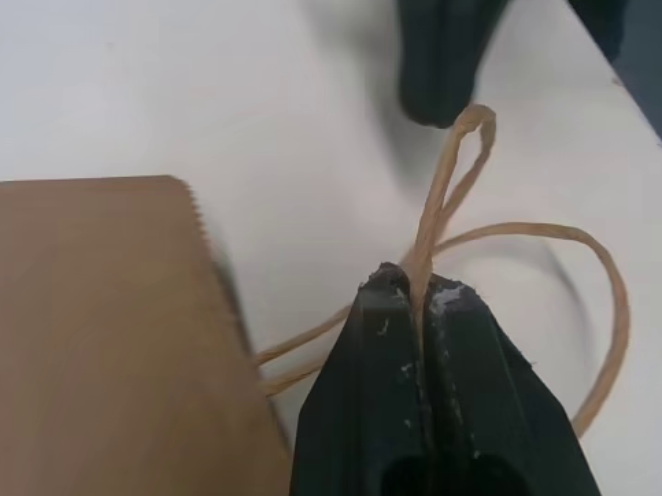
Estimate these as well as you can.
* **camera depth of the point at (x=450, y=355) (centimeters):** 7
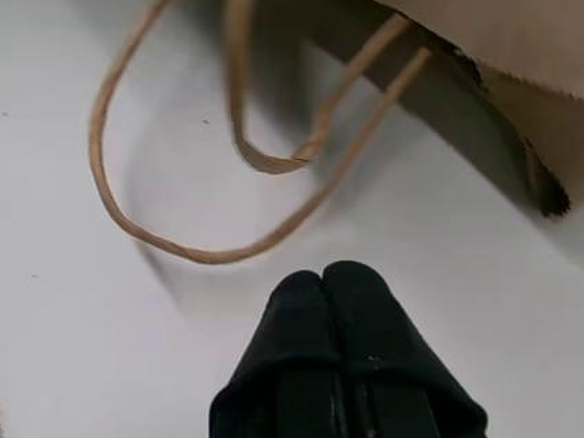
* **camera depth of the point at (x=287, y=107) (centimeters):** 17
